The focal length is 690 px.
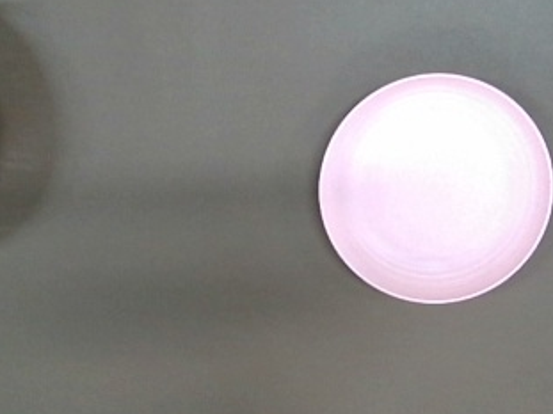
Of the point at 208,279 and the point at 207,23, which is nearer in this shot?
the point at 207,23

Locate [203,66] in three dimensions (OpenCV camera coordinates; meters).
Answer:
(-0.062, -0.121, 0.603)

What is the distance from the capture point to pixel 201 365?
2.158 feet

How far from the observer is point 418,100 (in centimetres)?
57.3

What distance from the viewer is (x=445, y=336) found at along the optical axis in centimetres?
62.0

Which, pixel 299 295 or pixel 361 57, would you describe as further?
pixel 299 295

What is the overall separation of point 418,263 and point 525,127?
0.149 m

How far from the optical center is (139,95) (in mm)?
616

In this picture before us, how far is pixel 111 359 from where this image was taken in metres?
0.670

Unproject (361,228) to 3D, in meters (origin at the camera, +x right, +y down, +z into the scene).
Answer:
(0.075, 0.019, 0.599)

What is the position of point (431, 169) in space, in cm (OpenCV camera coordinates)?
(13.4, -3.2, 58.7)

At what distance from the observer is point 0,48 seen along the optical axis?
2.049 feet

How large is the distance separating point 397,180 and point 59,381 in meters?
0.377

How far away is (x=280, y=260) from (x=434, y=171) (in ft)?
0.525

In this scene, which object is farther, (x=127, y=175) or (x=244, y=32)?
(x=127, y=175)

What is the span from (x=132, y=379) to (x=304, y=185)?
25.2 centimetres

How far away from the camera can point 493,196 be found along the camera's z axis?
0.584m

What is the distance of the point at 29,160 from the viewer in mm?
641

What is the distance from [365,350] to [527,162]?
22.5cm

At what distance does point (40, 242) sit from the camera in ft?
2.150

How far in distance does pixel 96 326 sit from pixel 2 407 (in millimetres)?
133
